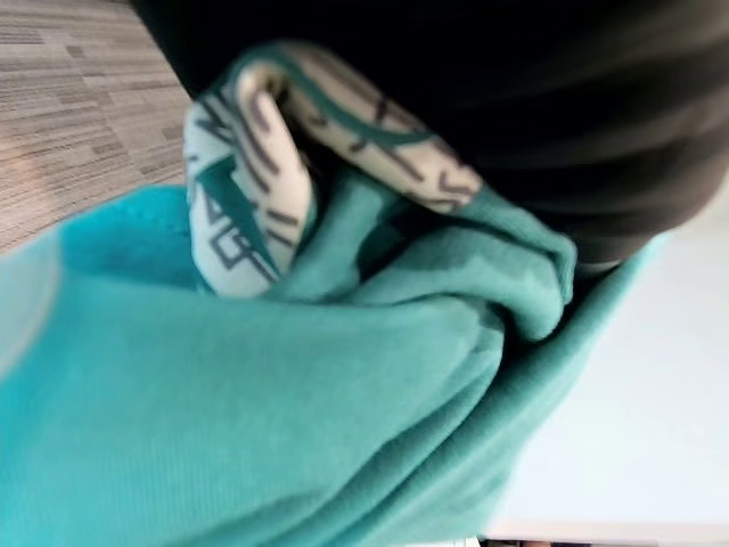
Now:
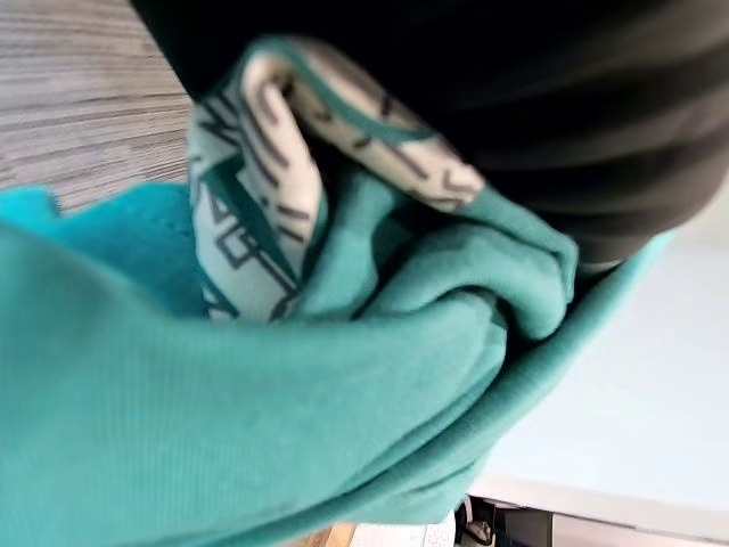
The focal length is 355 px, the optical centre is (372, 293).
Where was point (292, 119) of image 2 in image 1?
moved
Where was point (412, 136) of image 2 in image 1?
moved
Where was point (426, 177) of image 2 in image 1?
moved
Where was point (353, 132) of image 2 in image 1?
moved
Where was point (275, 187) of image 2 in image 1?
moved
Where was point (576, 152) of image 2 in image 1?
on the gripper
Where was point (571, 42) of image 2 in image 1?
on the gripper
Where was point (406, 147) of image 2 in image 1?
moved
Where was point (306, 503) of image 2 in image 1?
moved
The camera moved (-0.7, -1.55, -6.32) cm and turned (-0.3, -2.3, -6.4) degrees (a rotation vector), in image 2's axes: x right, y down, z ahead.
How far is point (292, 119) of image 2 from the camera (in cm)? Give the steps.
Same point in image 1: it moved, so can't triangulate
Depth by eye ≈ 6.0 cm
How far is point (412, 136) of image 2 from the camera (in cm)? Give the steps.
Same point in image 1: it moved, so can't triangulate
Depth by eye ≈ 6.2 cm
